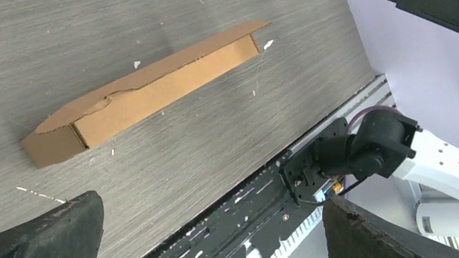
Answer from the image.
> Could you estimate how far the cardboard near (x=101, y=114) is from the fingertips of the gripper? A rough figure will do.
around 5 inches
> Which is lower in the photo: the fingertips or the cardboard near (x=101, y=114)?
the fingertips
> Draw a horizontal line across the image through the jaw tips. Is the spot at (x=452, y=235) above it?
no
